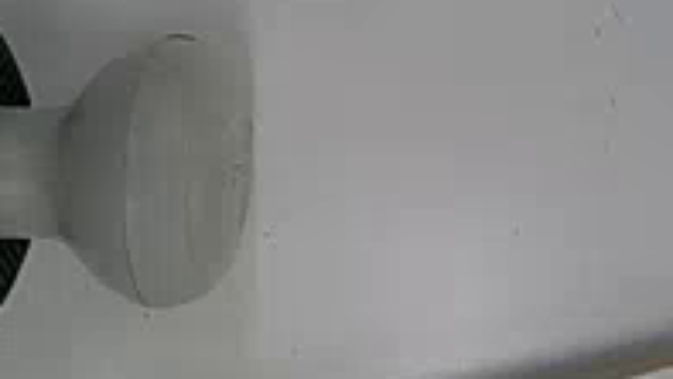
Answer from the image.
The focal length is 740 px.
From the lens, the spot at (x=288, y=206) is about 9.9 inches away.
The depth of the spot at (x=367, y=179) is 10.5 inches.
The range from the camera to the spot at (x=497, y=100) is 11.4 inches.
